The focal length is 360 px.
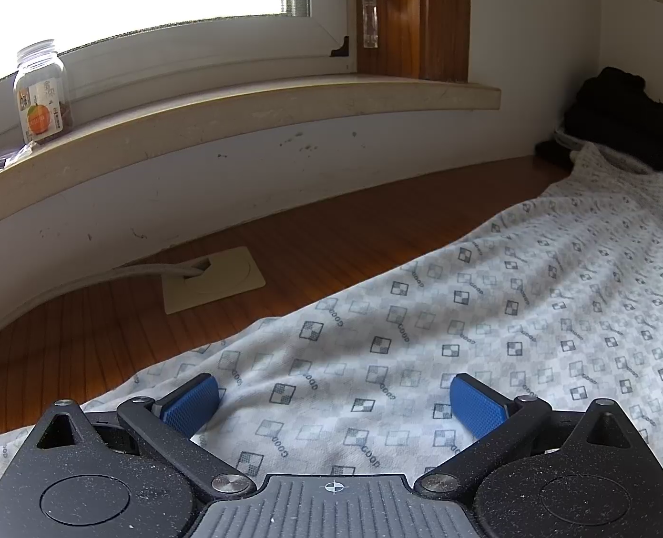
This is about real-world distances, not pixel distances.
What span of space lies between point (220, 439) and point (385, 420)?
0.216 feet

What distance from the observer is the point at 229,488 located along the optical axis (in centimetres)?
5.7

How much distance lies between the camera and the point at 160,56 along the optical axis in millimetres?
267

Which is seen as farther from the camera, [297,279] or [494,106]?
[494,106]

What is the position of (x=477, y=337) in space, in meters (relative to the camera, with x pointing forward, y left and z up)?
(0.172, -0.076, -0.035)

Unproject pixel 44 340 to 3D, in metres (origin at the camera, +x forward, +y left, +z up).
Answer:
(0.180, 0.197, -0.046)

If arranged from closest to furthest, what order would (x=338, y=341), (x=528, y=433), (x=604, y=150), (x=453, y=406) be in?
(x=528, y=433), (x=453, y=406), (x=338, y=341), (x=604, y=150)

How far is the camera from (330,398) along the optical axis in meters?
0.142

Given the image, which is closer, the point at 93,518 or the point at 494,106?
the point at 93,518

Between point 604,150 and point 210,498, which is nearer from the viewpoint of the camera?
point 210,498

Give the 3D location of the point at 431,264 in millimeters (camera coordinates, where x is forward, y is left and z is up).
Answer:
(205, -59, 3)

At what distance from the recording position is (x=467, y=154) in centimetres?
43.5

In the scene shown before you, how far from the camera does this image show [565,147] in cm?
52.1

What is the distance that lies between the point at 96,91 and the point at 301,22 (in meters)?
0.230

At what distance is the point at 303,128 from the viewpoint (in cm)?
29.1

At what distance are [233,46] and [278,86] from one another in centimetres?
11.9

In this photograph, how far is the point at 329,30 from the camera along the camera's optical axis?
13.76 inches

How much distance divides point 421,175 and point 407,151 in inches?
1.59

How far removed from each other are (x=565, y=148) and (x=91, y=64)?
70.6 centimetres

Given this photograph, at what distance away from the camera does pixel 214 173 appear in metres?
0.265

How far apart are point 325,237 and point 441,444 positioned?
0.617 ft

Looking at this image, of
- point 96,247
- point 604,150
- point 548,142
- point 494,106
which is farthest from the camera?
point 548,142

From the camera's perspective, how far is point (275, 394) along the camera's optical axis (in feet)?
0.462
